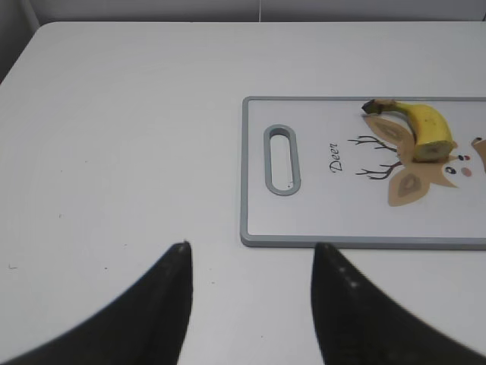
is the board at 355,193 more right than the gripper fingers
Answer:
yes
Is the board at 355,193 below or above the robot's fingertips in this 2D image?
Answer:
above
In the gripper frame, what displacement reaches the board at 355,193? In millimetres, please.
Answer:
right 116mm; down 94mm; forward 274mm
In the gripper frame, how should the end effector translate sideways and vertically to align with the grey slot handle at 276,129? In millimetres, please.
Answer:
right 35mm; down 45mm
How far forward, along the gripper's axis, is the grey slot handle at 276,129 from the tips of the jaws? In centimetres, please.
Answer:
about 36.2cm
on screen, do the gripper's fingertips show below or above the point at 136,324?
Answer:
above
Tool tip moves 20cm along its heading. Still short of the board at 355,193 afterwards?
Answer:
yes
